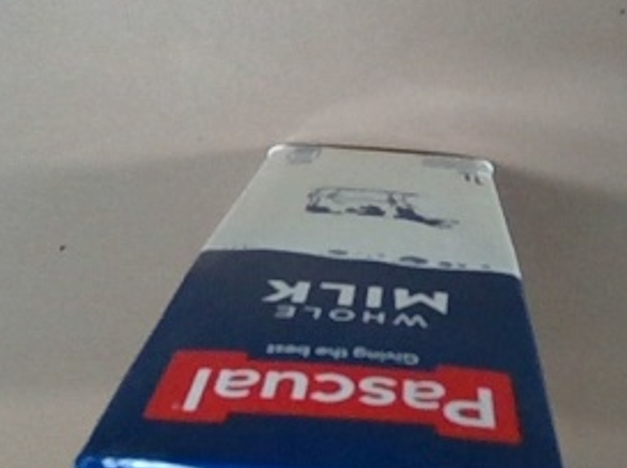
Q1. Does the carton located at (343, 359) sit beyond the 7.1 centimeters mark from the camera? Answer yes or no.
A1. Yes.

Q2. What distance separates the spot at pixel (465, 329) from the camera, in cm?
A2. 15.4 centimeters.

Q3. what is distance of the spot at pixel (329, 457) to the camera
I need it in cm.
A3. 11.7 centimeters.

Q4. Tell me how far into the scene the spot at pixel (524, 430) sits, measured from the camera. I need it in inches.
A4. 4.9 inches.

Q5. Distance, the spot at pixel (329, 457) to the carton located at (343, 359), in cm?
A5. 2.6 centimeters.

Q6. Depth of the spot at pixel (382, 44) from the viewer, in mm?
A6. 290 millimeters.

